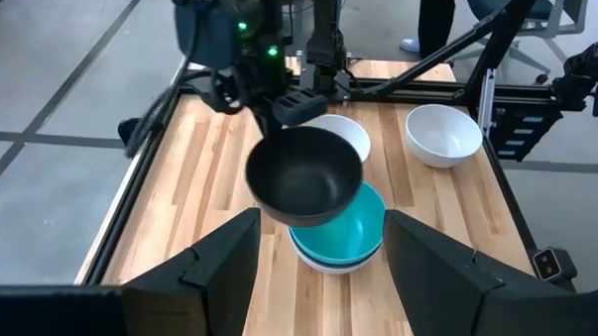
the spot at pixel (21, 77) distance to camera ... 2.313 metres
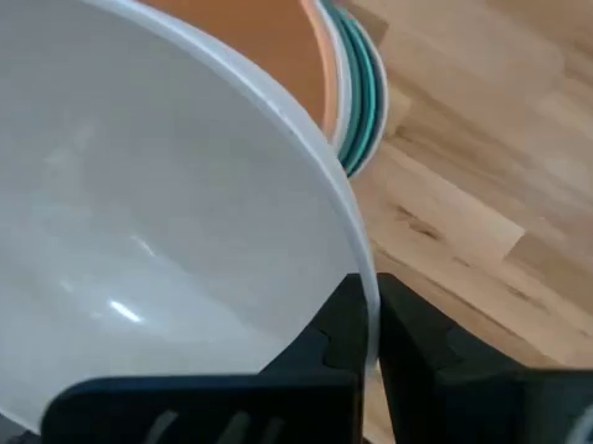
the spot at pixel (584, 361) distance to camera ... 0.337 metres
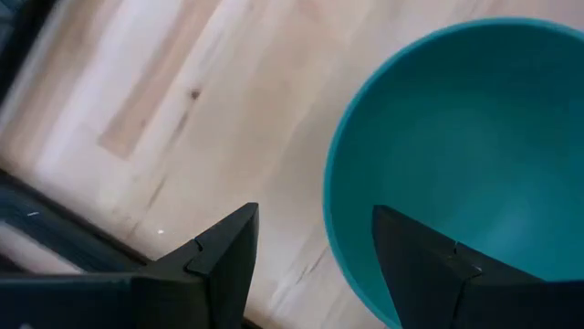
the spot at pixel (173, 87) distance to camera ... 0.202 metres
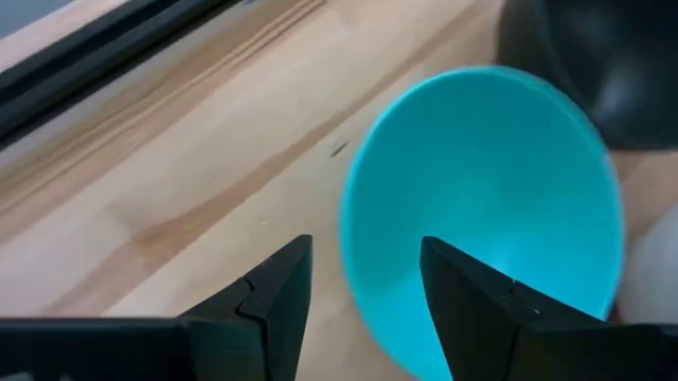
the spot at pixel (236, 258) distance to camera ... 0.200 metres
